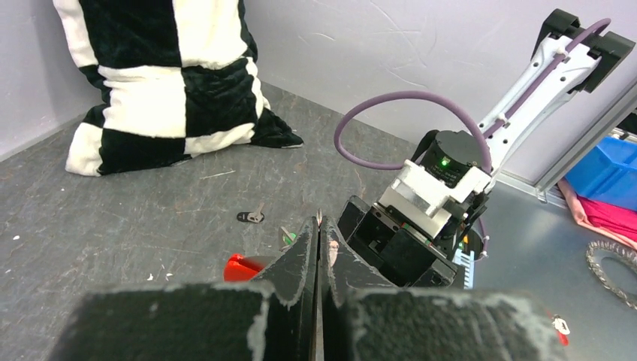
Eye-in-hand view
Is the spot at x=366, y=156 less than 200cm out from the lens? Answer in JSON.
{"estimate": true}
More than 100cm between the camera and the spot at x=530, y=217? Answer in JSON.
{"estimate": false}
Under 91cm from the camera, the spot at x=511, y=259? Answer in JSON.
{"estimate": true}
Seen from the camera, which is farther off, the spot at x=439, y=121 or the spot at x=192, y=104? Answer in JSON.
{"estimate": "spot at x=439, y=121"}
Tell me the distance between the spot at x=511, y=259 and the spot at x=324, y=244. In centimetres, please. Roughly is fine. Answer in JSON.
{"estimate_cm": 68}
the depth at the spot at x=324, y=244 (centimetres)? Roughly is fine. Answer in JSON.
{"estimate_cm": 11}
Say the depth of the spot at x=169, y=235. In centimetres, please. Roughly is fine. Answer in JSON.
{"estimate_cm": 53}
